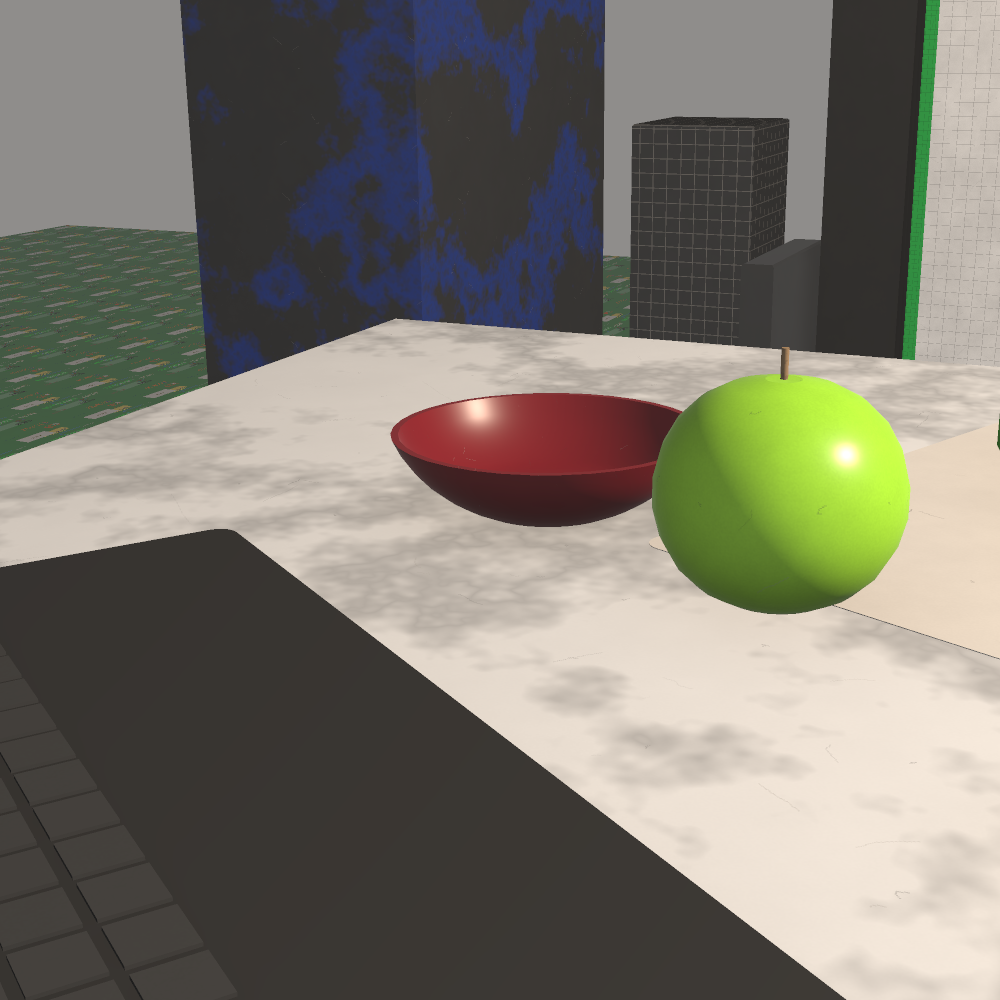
- the bowl at (x=538, y=448) → the spot at (x=563, y=902) length: 0.353 m
- the spot at (x=212, y=938) depth: 0.305 m
- the bowl at (x=538, y=448) observed depth: 0.653 m
- the spot at (x=563, y=902)-to-spot at (x=96, y=507) depth gap: 0.302 m
- distance between the spot at (x=185, y=475) and the spot at (x=340, y=962): 0.392 m
- depth at the spot at (x=523, y=871): 0.328 m
